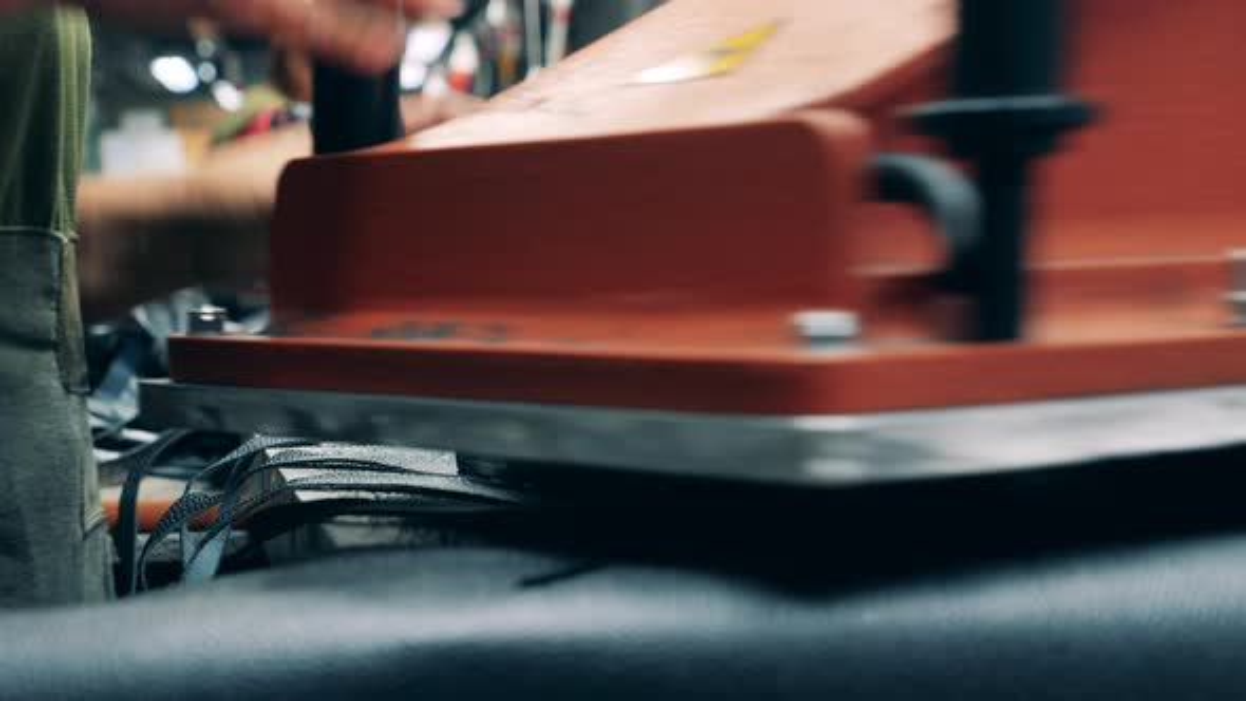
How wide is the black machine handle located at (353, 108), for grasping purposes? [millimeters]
The span of the black machine handle located at (353, 108) from edge to edge is 38 mm.
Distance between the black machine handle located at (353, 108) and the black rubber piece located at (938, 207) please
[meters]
The black machine handle located at (353, 108) and the black rubber piece located at (938, 207) sit about 0.348 m from each other.
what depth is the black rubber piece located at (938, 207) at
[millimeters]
From the viewpoint of this photo, the black rubber piece located at (938, 207) is 777 mm away.
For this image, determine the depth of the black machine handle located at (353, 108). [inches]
The range from the camera to the black machine handle located at (353, 108) is 40.7 in.
